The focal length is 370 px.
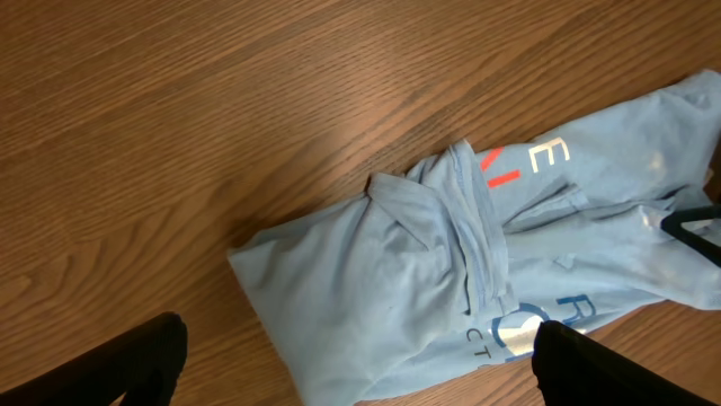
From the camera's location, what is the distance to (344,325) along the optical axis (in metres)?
0.321

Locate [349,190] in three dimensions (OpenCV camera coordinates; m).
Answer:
(-0.010, -0.012, 0.321)

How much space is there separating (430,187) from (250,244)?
159 millimetres

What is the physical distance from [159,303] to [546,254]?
347 mm

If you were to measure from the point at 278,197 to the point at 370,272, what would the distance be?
0.101m

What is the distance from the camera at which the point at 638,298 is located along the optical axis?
1.129 feet

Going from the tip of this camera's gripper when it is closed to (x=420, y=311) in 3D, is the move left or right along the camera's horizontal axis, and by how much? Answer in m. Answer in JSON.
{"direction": "right", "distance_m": 0.053}

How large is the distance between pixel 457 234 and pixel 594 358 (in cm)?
23.5

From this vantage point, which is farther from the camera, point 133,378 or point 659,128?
point 659,128

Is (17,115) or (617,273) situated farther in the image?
(617,273)

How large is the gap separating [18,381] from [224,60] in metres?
0.325

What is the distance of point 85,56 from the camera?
289 mm

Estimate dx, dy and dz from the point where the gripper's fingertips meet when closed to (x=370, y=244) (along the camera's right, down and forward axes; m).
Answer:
(0.008, 0.000, 0.216)

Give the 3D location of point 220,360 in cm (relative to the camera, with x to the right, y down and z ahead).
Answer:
(-12.7, 14.0, 32.6)

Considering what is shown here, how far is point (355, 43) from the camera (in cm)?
30.9

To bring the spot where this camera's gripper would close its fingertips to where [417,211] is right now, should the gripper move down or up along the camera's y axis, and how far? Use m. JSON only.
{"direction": "up", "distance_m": 0.027}

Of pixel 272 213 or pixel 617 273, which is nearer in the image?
pixel 272 213

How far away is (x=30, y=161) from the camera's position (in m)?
0.294

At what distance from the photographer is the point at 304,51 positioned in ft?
1.002

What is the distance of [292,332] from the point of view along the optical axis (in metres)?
0.311

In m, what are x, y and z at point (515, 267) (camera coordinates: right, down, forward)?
(0.142, 0.059, 0.338)

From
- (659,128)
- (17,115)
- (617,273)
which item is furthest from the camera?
(617,273)

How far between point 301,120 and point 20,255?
0.258 meters

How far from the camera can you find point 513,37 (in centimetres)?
32.1

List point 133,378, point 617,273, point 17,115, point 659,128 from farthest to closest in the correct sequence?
point 617,273
point 659,128
point 17,115
point 133,378

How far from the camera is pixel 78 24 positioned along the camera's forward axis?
28.7cm

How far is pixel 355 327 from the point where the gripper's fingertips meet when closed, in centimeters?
24.1
